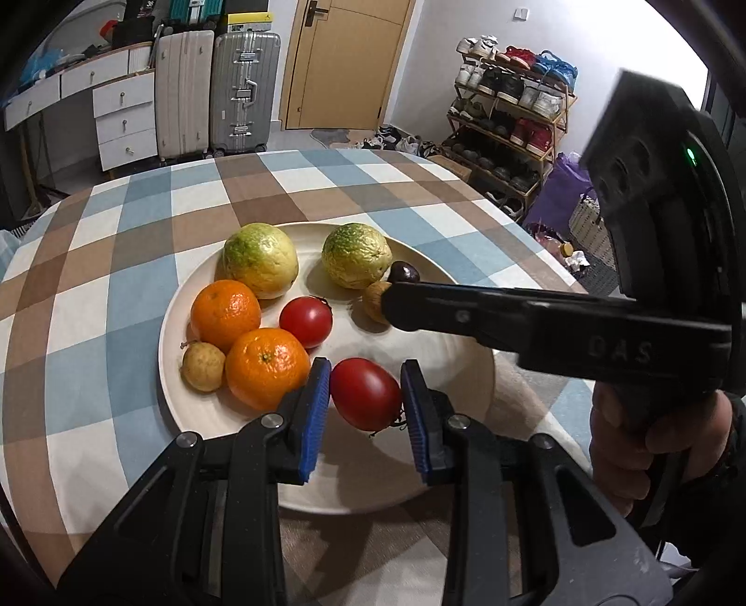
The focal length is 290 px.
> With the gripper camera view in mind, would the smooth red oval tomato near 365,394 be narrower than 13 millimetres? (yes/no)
No.
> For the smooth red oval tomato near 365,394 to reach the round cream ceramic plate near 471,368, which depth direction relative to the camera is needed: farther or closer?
Farther.
